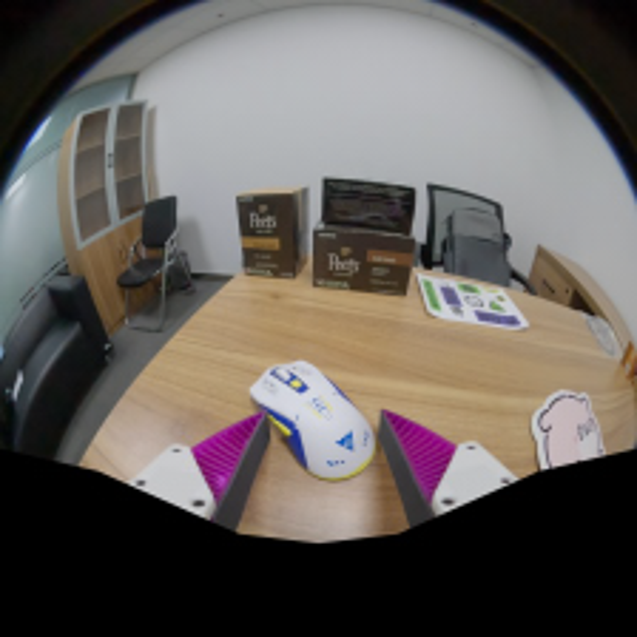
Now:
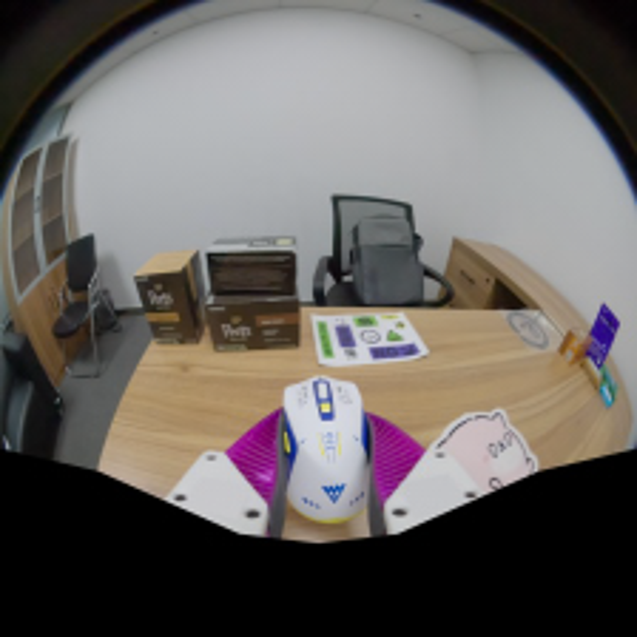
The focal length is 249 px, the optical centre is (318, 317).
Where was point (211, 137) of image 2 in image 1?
[306, 117]
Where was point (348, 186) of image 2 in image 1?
[441, 180]
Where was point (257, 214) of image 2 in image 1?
hidden
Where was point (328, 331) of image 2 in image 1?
[434, 289]
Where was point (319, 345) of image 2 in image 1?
[427, 297]
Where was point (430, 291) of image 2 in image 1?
hidden
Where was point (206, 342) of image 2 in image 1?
[303, 278]
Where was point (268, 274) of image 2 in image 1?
[387, 207]
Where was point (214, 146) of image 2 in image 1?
[309, 125]
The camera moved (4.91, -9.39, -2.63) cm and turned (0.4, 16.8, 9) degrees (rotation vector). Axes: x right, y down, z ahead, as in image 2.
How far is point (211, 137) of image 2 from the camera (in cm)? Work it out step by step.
Same point in image 1: (306, 117)
Lens distortion: too large to triangulate
Depth by eye: about 111.5 cm
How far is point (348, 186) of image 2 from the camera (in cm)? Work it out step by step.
Same point in image 1: (441, 180)
Lens distortion: too large to triangulate
Depth by eye: about 139.5 cm
